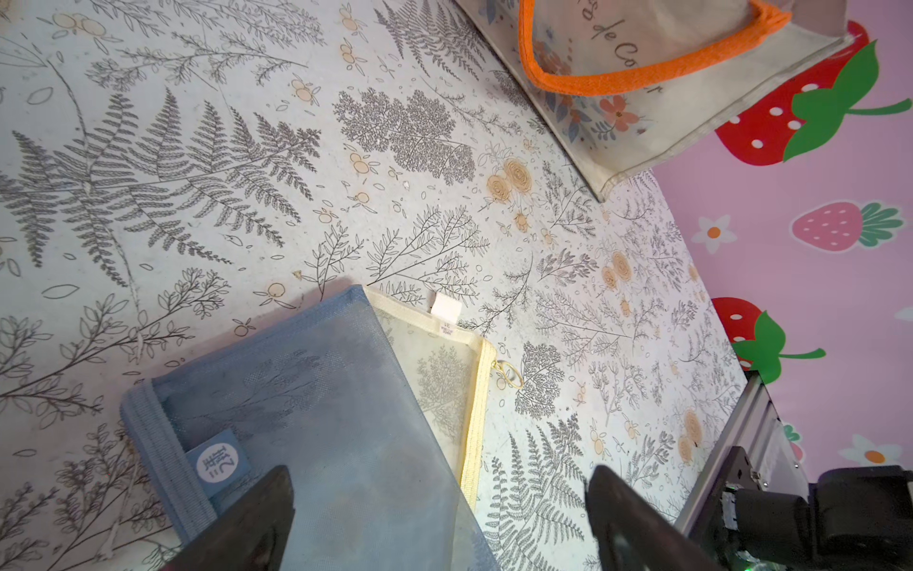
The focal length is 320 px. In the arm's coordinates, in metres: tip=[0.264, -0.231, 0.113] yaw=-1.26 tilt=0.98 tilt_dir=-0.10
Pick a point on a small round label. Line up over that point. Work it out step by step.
Small round label: at (217, 462)
Where the gripper would land: (351, 460)
Gap right in the image ≈ -0.063 m
Gap up in the image ≈ 0.001 m
Image right, in the arm's axes = (cos(yaw), sin(yaw)) = (cos(-1.26), sin(-1.26)) = (0.306, -0.952)
Image up, in the arm's axes = (-sin(yaw), cos(yaw)) = (0.952, 0.306)
Move = gap right * image right + gap up * image up = -0.063 * (0.306, -0.952) + 0.001 * (0.952, 0.306) = (-0.018, 0.060) m
Target = tip + move = (0.264, -0.231) + (-0.018, 0.060) = (0.246, -0.171) m
Distance to move = sqrt((-0.018)^2 + 0.060^2) = 0.063 m
Lined up already (within 0.02 m)? 0.063 >= 0.02, so no
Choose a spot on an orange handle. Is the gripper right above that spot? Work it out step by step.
Orange handle: at (610, 84)
Where the gripper would land: (351, 460)
Gap right in the image ≈ 0.164 m
Gap up in the image ≈ 0.273 m
Image right, in the arm's axes = (cos(yaw), sin(yaw)) = (cos(-1.26), sin(-1.26)) = (0.306, -0.952)
Image up, in the arm's axes = (-sin(yaw), cos(yaw)) = (0.952, 0.306)
Move = gap right * image right + gap up * image up = 0.164 * (0.306, -0.952) + 0.273 * (0.952, 0.306) = (0.310, -0.073) m
Target = tip + move = (0.264, -0.231) + (0.310, -0.073) = (0.574, -0.304) m
Distance to move = sqrt(0.310^2 + (-0.073)^2) = 0.318 m
Lined up (within 0.02 m)? 0.318 >= 0.02, so no
